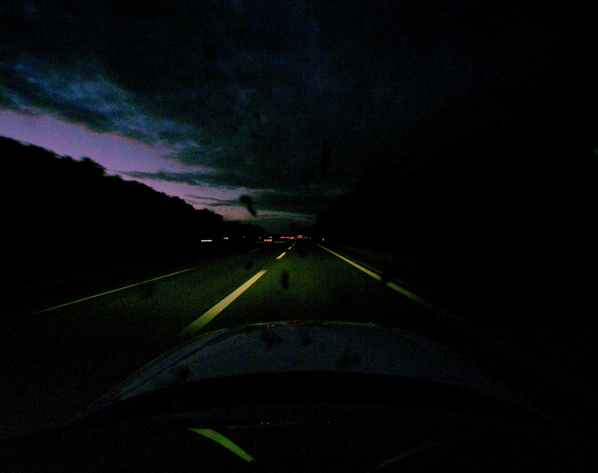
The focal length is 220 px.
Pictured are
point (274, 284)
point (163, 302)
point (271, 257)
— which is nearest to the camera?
point (163, 302)

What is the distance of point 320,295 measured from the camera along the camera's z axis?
5.77m

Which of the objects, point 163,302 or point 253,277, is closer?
point 163,302

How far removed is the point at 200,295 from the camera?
238 inches

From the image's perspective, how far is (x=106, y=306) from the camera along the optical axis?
17.1 ft

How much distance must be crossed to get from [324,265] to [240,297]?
665 cm

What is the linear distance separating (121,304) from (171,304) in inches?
49.8

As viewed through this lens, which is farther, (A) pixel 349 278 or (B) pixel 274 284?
(A) pixel 349 278

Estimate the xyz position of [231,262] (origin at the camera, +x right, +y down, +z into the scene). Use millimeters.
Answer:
(-4403, 1672, 13658)

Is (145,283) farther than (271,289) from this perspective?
Yes

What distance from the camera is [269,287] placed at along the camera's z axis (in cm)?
680

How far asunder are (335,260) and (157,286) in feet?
32.0

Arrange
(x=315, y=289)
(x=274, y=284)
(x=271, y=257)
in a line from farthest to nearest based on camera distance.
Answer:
(x=271, y=257)
(x=274, y=284)
(x=315, y=289)

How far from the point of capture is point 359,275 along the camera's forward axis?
8.66 metres

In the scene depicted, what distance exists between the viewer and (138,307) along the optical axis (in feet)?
16.6

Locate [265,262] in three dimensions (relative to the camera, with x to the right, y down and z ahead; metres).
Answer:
(-2.31, 1.63, 13.77)

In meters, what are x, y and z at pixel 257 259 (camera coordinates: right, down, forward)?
(-3.23, 1.67, 15.78)

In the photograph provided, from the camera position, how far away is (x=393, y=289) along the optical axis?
249 inches

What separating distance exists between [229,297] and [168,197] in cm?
7230

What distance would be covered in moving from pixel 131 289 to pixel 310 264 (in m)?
7.88

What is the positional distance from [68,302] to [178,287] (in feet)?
7.90

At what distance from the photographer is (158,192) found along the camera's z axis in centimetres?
6413

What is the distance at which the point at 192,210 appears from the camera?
7985 cm
